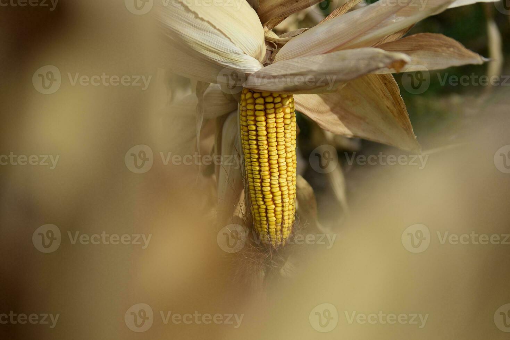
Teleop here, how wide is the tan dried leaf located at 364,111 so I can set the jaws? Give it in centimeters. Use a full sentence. A grasp on the tan dried leaf located at 364,111 requires a jaw opening of about 6.3 centimeters.
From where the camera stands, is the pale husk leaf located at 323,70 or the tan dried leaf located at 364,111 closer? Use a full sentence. Weighing the pale husk leaf located at 323,70 against the tan dried leaf located at 364,111 for camera distance, the nearer is the pale husk leaf.
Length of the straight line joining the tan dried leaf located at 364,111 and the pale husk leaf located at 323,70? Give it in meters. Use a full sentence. Taking depth into account, the tan dried leaf located at 364,111 and the pale husk leaf located at 323,70 are 0.120 meters apart.
